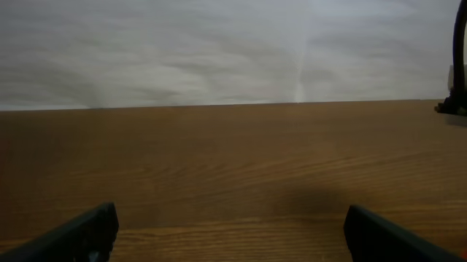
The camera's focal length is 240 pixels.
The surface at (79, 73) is 9.1 cm above the work surface.
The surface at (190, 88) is 4.7 cm above the work surface.
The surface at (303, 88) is 4.2 cm above the work surface.
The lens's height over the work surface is 25.2 cm.
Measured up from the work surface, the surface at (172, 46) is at 15.2 cm.
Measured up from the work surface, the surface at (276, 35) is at 17.7 cm.
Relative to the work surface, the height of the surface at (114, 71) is 9.3 cm.
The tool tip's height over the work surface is 17.4 cm.
